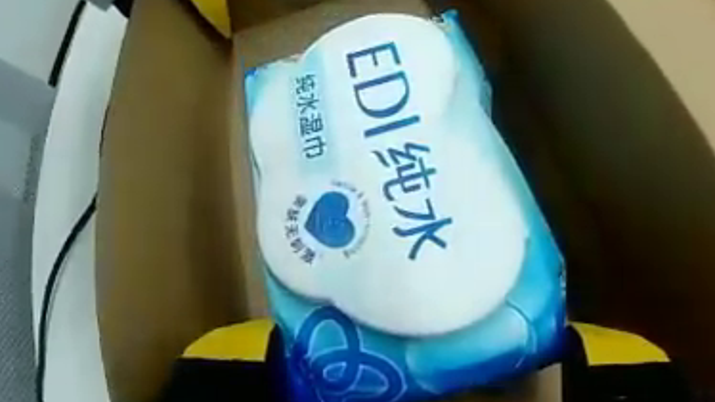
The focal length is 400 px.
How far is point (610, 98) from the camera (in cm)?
11.0
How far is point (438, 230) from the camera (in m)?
0.10
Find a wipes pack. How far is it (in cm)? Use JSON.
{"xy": [410, 253], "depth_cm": 10.0}
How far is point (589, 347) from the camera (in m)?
0.08
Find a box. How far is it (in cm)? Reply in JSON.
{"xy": [694, 134], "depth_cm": 8.0}
